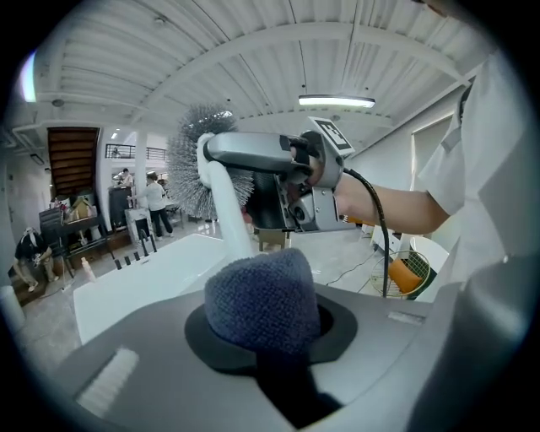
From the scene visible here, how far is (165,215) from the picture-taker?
2.344m

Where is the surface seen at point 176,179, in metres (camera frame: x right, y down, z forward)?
(-0.086, -0.033, 0.100)

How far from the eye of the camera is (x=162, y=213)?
89.93 inches

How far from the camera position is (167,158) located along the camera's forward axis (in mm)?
99

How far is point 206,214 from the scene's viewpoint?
0.109 meters

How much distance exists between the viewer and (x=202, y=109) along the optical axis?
93 mm

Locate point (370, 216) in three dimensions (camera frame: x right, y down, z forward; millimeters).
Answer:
(151, 3, 161)

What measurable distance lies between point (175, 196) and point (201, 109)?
88 mm

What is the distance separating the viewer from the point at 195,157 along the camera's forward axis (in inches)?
3.95

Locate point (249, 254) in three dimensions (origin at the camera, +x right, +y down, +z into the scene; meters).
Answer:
(-0.010, 0.020, 0.062)

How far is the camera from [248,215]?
0.530 feet

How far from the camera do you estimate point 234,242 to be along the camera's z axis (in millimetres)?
63

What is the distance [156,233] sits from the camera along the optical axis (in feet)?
7.162
